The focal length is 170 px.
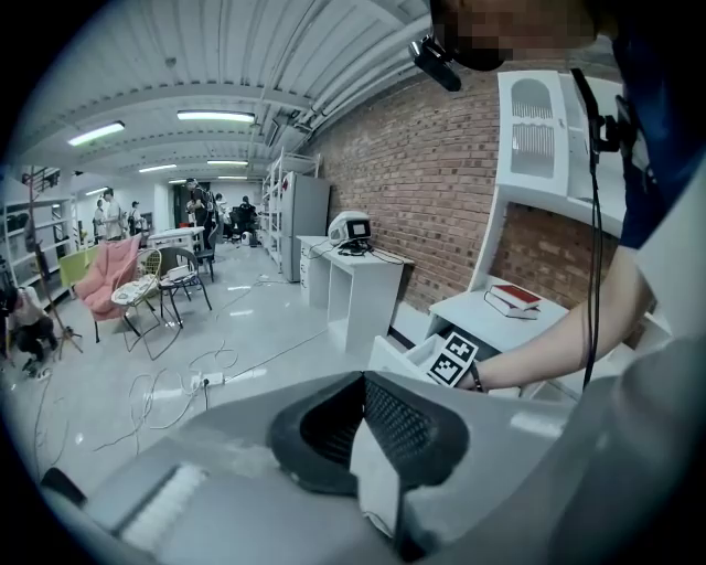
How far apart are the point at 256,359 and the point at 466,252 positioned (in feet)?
5.266

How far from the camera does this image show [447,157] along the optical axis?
89.6cm

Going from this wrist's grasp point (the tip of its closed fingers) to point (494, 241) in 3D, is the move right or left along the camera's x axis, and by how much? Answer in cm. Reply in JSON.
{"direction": "right", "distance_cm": 70.0}

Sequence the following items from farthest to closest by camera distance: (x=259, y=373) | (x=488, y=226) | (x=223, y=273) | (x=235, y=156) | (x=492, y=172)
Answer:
(x=235, y=156) > (x=223, y=273) > (x=259, y=373) > (x=492, y=172) > (x=488, y=226)

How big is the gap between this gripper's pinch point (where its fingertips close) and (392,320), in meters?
1.444

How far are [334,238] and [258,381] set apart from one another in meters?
1.149

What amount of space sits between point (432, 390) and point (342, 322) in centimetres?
138.9

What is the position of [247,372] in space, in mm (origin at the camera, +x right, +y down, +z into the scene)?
(-721, 569, 917)

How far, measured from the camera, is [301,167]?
2.421m

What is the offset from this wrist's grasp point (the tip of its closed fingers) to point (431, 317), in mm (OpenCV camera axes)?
(250, 51, 427)

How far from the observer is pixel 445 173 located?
945mm

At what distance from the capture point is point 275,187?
8.072 ft

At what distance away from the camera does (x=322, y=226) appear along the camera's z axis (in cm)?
223.9

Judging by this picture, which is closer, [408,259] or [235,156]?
[408,259]

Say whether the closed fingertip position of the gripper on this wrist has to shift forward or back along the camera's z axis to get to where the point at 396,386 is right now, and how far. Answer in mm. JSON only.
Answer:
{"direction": "back", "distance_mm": 29}

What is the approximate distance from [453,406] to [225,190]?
229.39 inches

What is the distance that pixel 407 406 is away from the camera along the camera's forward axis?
0.203 ft

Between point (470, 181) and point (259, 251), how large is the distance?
429.5 cm

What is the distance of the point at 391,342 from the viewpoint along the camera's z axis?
1.439m

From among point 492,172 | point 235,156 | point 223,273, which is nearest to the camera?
point 492,172

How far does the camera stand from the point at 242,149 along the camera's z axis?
2.966 metres

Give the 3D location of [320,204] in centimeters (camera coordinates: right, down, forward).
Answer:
(-48.9, -111.6, 210.0)

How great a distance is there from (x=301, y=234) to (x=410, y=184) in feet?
4.916

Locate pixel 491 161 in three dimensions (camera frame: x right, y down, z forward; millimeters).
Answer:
(803, -746, 687)

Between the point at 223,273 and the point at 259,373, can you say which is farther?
the point at 223,273

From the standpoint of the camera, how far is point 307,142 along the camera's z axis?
2.648 meters
